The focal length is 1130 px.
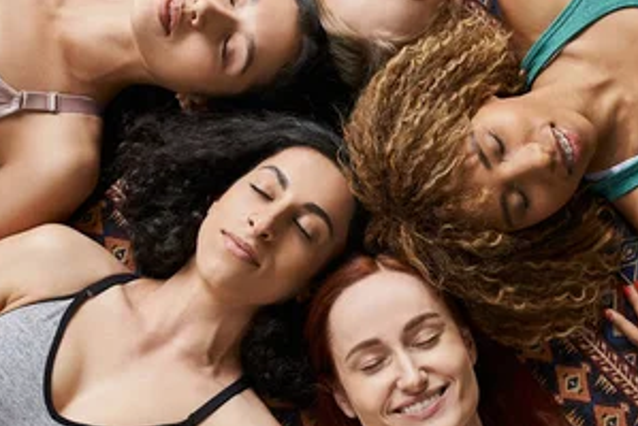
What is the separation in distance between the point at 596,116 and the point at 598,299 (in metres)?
0.49

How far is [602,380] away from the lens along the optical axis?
2919 mm

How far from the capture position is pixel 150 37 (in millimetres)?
2711

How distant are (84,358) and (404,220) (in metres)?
0.83

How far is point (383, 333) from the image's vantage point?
2591mm

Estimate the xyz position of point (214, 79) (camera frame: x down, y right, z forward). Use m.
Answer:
(-0.32, -0.25, 2.75)

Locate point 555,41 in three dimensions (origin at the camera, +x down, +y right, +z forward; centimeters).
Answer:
(-44, 61, 286)

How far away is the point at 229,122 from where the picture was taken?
283 centimetres

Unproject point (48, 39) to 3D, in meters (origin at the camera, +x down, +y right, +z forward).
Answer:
(-0.45, -0.70, 2.93)

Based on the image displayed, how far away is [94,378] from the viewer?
107 inches

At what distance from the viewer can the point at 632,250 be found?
9.66ft

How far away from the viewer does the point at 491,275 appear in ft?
8.92

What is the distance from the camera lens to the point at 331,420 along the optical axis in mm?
2848

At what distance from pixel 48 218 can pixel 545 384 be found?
53.0 inches

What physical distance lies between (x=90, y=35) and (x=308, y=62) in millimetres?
561

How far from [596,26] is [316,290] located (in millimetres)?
971

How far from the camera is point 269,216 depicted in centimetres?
257

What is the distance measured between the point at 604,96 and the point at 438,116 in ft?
1.59
